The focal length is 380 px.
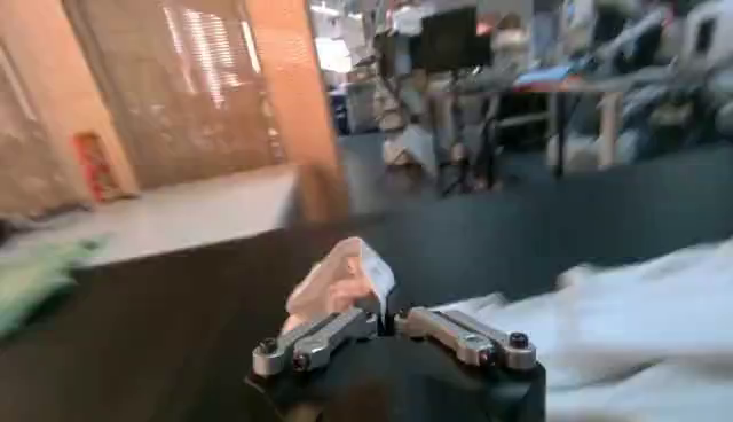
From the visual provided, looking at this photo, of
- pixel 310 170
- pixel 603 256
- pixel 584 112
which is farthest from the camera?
pixel 584 112

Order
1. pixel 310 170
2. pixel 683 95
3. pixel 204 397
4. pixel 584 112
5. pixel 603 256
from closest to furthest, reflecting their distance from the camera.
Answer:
pixel 204 397 < pixel 603 256 < pixel 310 170 < pixel 683 95 < pixel 584 112

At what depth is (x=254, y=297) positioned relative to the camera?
0.456 m

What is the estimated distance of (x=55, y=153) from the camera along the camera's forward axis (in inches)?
53.36

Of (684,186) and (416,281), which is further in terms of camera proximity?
(684,186)

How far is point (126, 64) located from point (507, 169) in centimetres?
307.2

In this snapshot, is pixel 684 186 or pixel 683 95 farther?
pixel 683 95

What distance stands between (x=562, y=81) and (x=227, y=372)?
6.352ft

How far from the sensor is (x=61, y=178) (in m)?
1.387

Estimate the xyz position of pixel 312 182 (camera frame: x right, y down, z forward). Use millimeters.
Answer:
(-166, -91, 1220)

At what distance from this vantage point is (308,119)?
1096 mm

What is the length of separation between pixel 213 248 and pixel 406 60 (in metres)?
2.822

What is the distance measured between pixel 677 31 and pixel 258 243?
2412 mm

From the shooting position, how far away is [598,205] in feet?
1.687

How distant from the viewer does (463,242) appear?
0.490 m

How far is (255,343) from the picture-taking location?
0.373 m

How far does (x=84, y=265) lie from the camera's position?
66.9 centimetres

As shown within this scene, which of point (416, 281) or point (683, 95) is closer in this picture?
point (416, 281)

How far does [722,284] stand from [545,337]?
0.164 meters

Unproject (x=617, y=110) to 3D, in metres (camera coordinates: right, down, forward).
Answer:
(1.152, -0.456, 1.701)

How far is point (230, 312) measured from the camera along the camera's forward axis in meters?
0.436

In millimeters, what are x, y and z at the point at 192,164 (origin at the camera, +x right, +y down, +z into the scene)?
(-611, -167, 1349)

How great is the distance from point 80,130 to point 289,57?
0.815m
